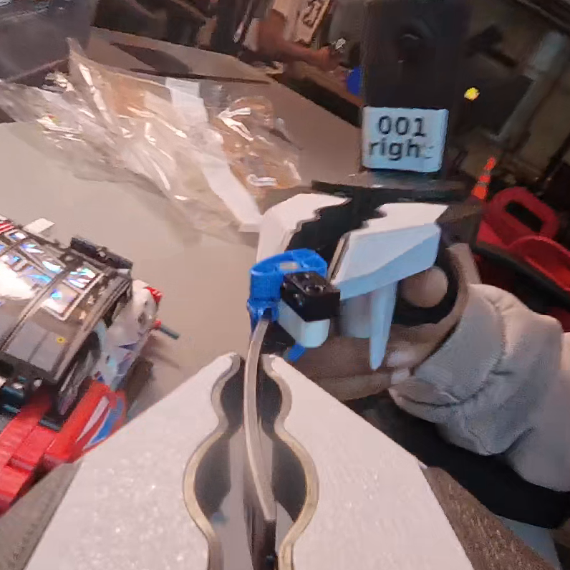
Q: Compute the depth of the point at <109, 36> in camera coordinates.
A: About 110.0cm.
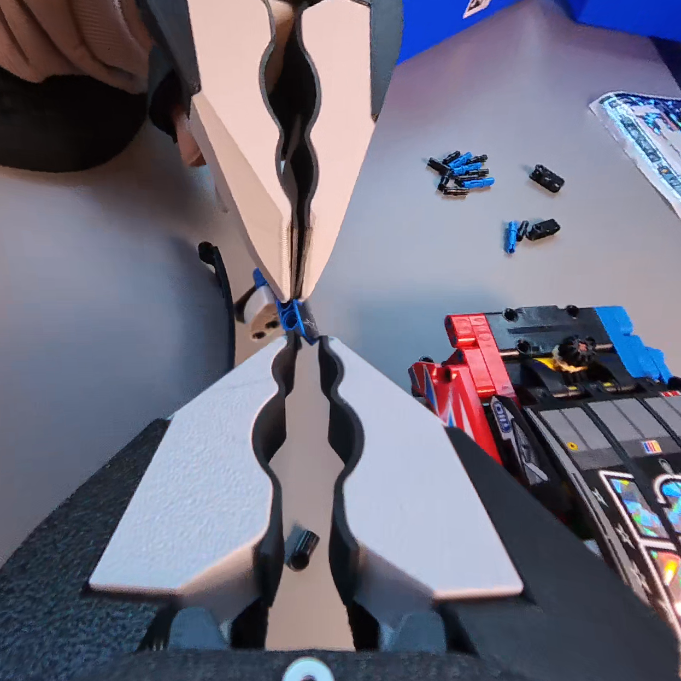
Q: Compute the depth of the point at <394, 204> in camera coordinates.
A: About 29.5cm.
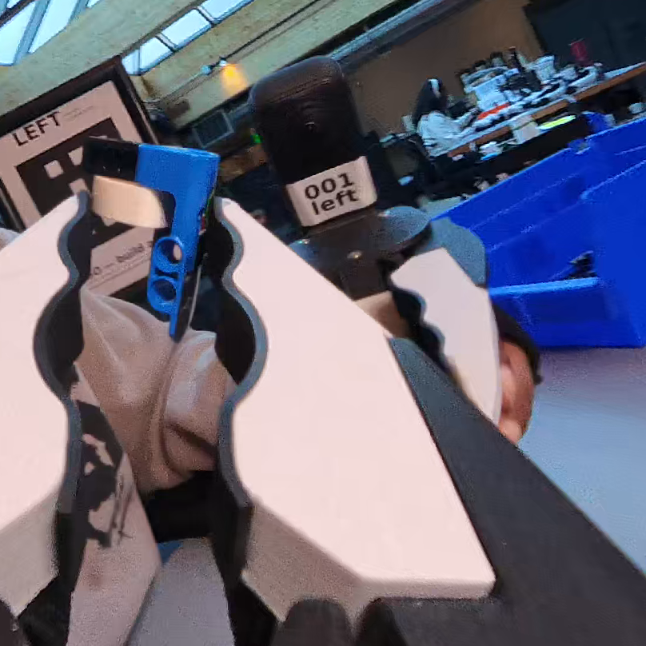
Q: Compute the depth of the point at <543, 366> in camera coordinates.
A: About 49.5cm.
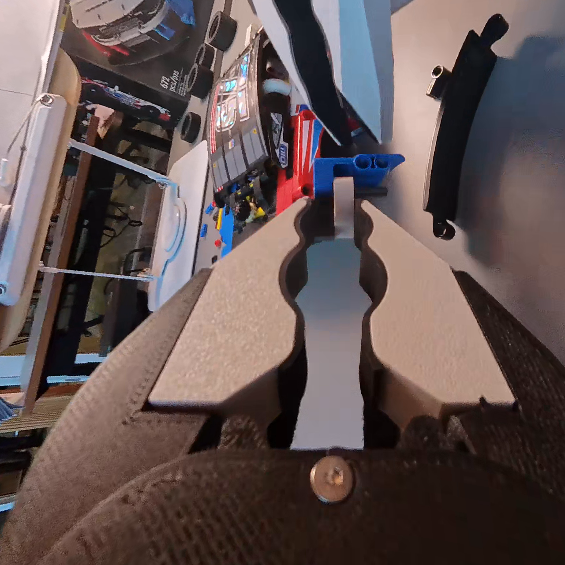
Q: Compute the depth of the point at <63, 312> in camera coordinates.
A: About 170.5cm.
